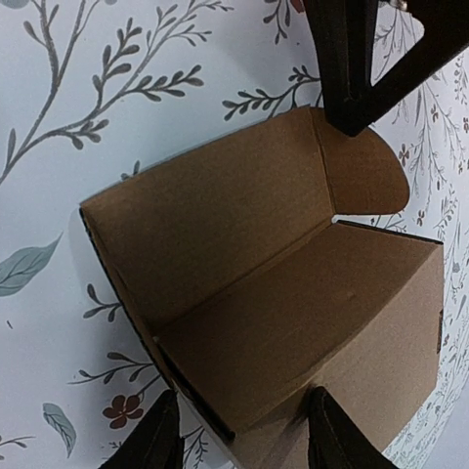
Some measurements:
- Say how far the tool tip is from the box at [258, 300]. Report lengths in mm.
- Estimated at 42 mm.
